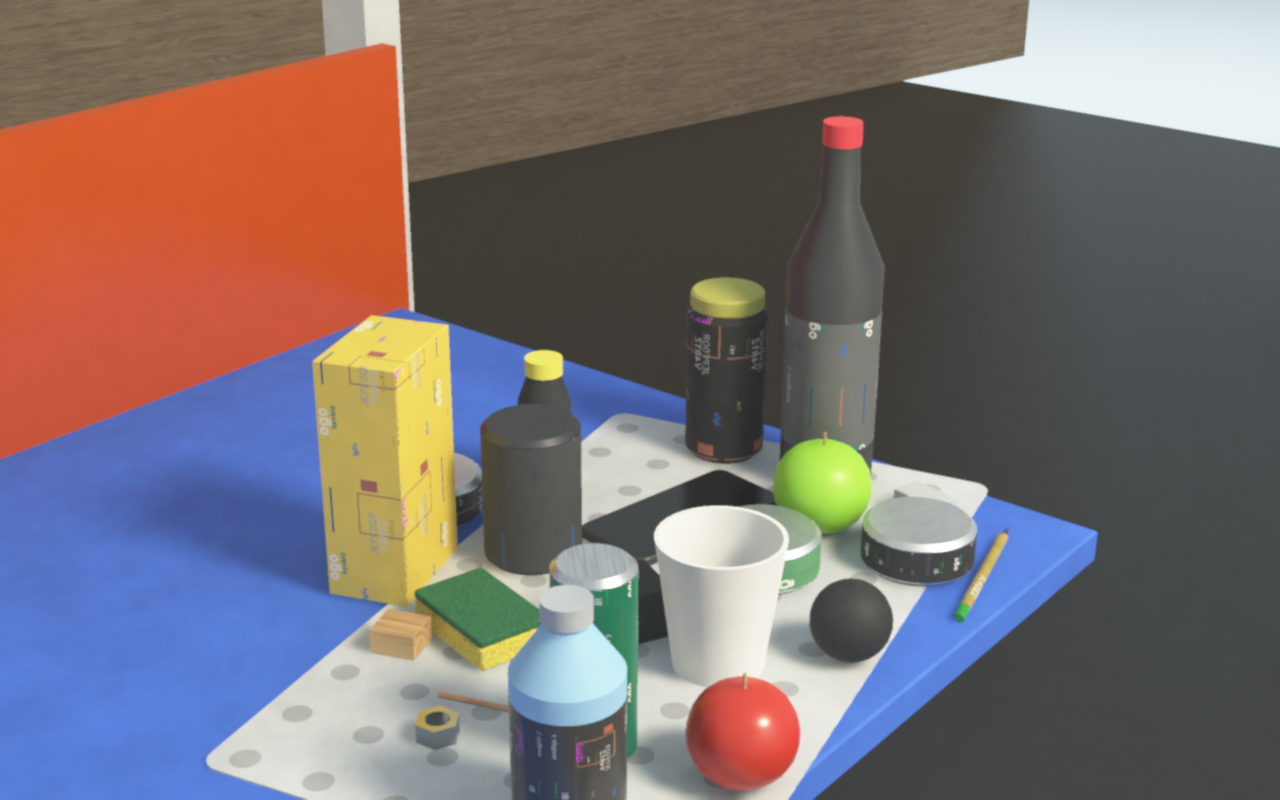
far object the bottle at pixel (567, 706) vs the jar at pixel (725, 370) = jar
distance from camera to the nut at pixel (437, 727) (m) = 1.1
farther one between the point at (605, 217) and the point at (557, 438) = point at (605, 217)
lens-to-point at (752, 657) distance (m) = 1.2
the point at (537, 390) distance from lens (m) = 1.4
